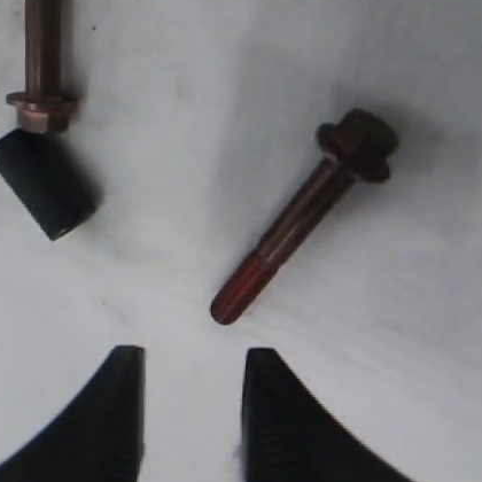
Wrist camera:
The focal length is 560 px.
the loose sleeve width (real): 2.1 cm
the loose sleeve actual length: 3.3 cm
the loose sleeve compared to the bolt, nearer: The bolt
